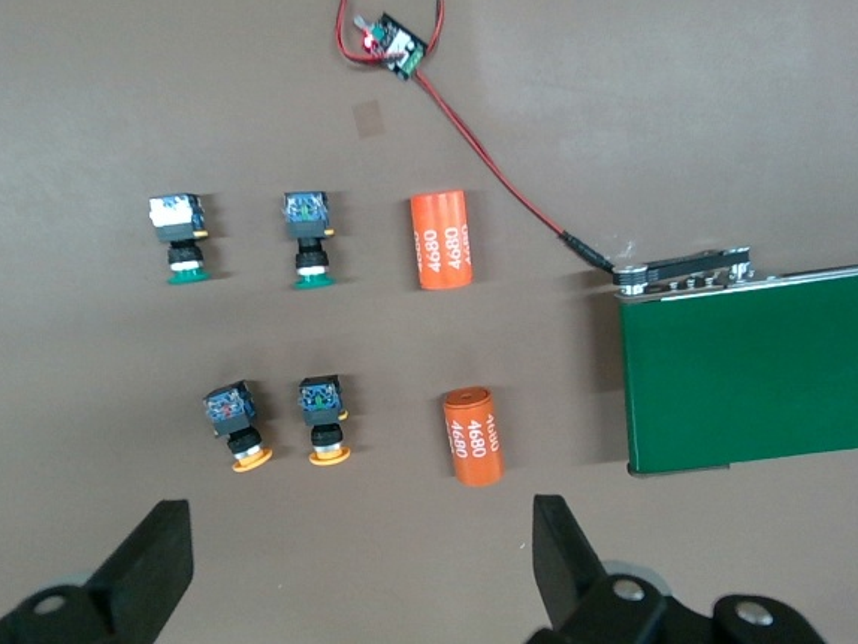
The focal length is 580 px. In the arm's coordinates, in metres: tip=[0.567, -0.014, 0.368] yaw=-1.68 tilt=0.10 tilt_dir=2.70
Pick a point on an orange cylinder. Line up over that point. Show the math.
Orange cylinder: pixel (468, 416)
Where the gripper would land: (404, 284)
Gap right in the image ≈ 0.055 m
Gap up in the image ≈ -0.111 m
Image right, in the arm's axes = (cos(yaw), sin(yaw)) = (cos(-1.68), sin(-1.68)) = (-0.109, -0.994)
Image up, in the arm's axes = (-sin(yaw), cos(yaw)) = (0.994, -0.109)
Move = gap right × image right + gap up × image up = 0.055 × (-0.109, -0.994) + (-0.111) × (0.994, -0.109) = (-0.116, -0.043) m
New position = tip + move = (0.567, -0.014) + (-0.116, -0.043) = (0.451, -0.057) m
Length of the move = √((-0.116)² + (-0.043)²) = 0.124 m
Lined up already (within 0.02 m)? 0.124 ≥ 0.02, so no
